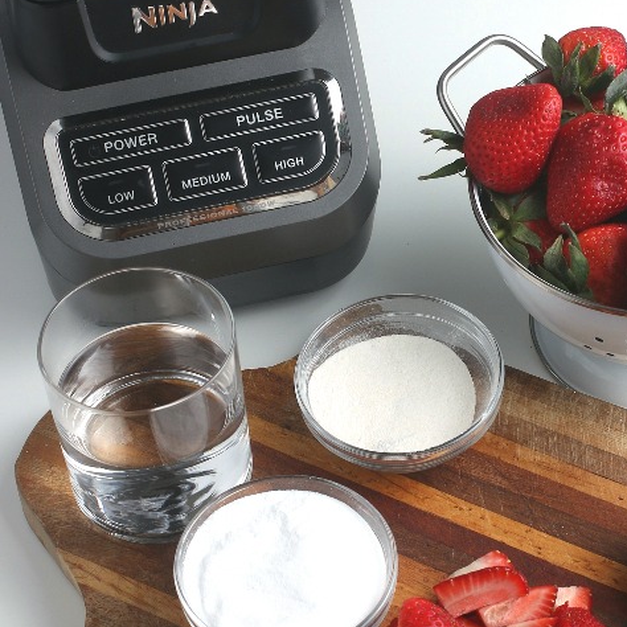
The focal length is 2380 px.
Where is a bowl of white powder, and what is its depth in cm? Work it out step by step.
Pixel: (287, 570)
Opposite edges: (176, 584), (397, 557)
Size in the image = √((397 − 176)² + (584 − 557)²) = 223 px
Real size ≈ 9.5 cm
Depth = focal length × real size / size in the image = 2380 × 9.5 / 223 = 101.4 cm
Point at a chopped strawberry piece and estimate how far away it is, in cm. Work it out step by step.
Pixel: (479, 587)
Opposite edges: (437, 598), (525, 578)
Size in the image = √((525 − 437)² + (598 − 578)²) = 90 px
Real size ≈ 3.8 cm
Depth = focal length × real size / size in the image = 2380 × 3.8 / 90 = 100.5 cm
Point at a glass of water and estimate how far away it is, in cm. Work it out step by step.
Pixel: (144, 397)
Opposite edges: (131, 270), (162, 539)
Size in the image = √((162 − 131)² + (539 − 270)²) = 271 px
Real size ≈ 12.0 cm
Depth = focal length × real size / size in the image = 2380 × 12.0 / 271 = 105.4 cm
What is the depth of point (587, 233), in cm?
105.1
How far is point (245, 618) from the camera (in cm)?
100.0
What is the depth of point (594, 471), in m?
1.078
